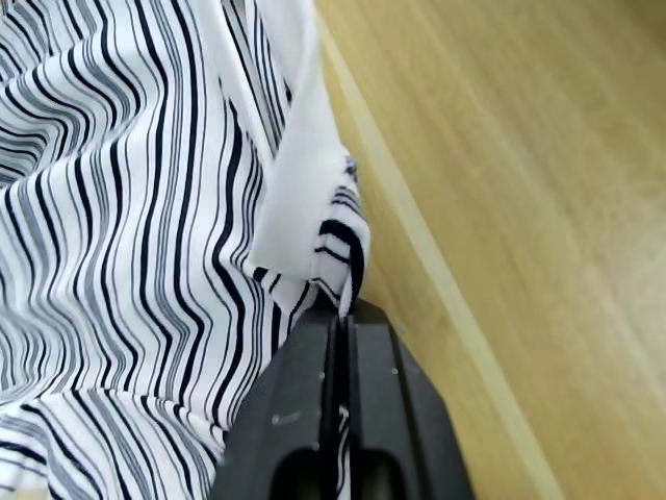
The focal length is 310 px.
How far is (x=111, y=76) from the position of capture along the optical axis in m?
0.134

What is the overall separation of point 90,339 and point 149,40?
13.0cm

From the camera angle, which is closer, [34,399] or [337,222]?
[337,222]

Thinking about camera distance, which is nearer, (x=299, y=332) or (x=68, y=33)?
(x=299, y=332)

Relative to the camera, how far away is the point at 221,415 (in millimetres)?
124

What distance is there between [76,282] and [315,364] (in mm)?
133

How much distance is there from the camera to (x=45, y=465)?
14.0 cm

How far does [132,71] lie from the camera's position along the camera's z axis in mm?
130

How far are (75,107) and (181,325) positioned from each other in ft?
0.405

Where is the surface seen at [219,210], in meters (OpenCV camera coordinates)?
(-0.043, -0.023, 0.113)

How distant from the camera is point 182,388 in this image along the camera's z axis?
0.128 m

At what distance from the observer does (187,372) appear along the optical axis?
0.414ft

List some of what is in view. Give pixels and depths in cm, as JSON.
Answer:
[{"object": "striped cloth", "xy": [126, 207], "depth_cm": 12.8}]

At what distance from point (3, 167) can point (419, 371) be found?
0.239 metres

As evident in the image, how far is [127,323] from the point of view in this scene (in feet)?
0.432

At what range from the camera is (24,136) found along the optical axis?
16.3 cm

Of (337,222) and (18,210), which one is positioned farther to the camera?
(18,210)

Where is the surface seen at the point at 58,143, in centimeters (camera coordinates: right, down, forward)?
(-14.1, -6.6, 15.8)
